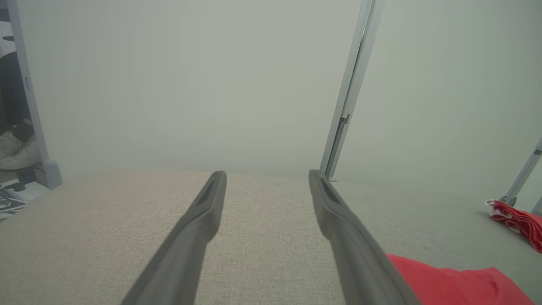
Not the pixel distance, the real one: how far is the surface at (164, 135) from the surface at (42, 281)?

about 54.8cm

Could you work out the distance between the surface at (457, 187) and the surface at (174, 26)?

about 127.4cm

How far back from the lens is the surface at (42, 281)?

about 19.5cm

Can you estimate how far the surface at (442, 260) is from the surface at (286, 173)?

about 54.6cm

Determine whether the surface at (286, 173) is located at a distance greater than 55cm from the camera. Write 1 for yes and 0 for no.

1

